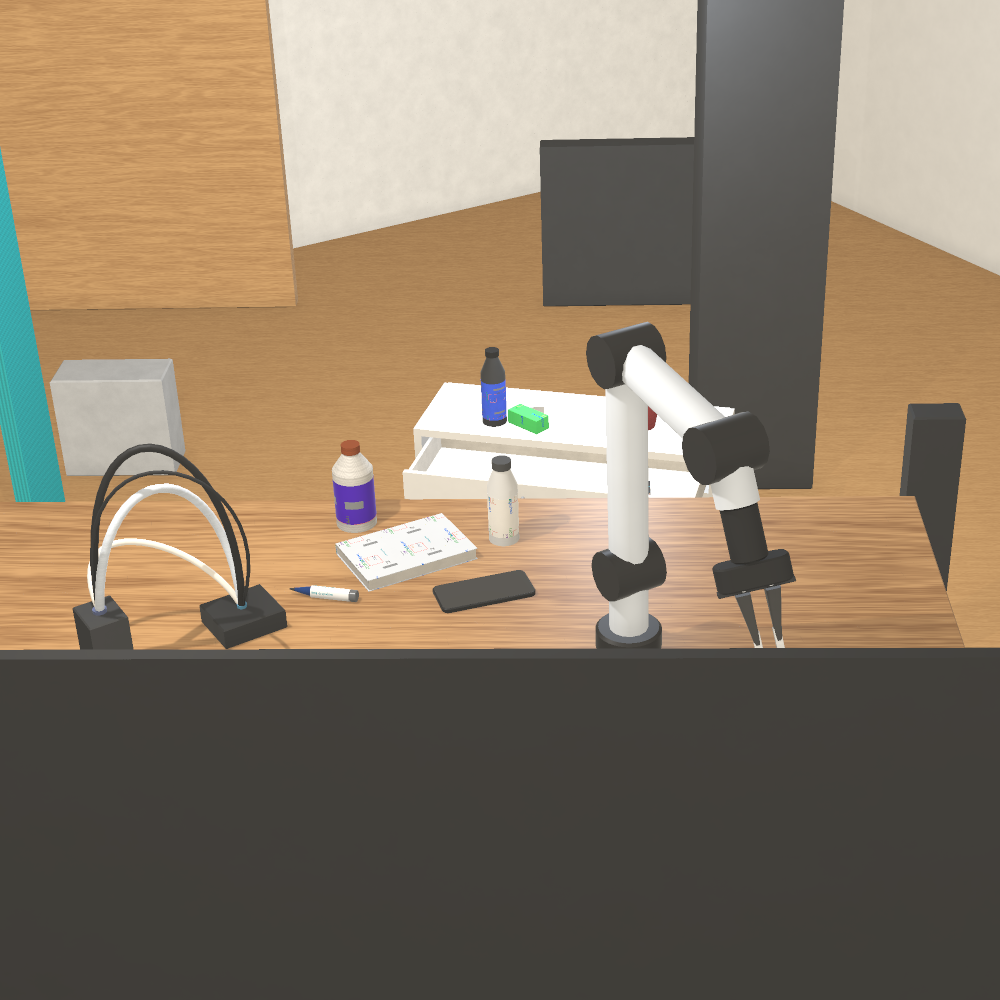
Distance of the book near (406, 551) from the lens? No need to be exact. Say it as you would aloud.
two hundred sixty-six centimetres
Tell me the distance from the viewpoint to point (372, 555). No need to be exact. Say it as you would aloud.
two hundred sixty-five centimetres
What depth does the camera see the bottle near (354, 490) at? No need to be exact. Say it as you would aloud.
two hundred seventy-one centimetres
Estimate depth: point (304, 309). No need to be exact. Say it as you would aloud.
five hundred forty-four centimetres
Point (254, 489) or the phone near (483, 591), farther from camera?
point (254, 489)
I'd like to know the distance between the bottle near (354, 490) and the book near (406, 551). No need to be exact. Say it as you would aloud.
fourteen centimetres
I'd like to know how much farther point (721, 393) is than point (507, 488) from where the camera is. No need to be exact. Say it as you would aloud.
one hundred fifty-six centimetres
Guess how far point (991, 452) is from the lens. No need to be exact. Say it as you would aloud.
four hundred forty-eight centimetres
